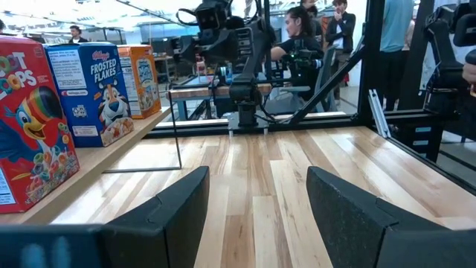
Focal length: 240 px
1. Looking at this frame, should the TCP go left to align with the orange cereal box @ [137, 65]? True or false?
True
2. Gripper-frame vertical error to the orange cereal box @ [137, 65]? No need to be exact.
Up: 1 inch
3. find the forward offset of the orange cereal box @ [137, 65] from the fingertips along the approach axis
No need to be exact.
13 inches
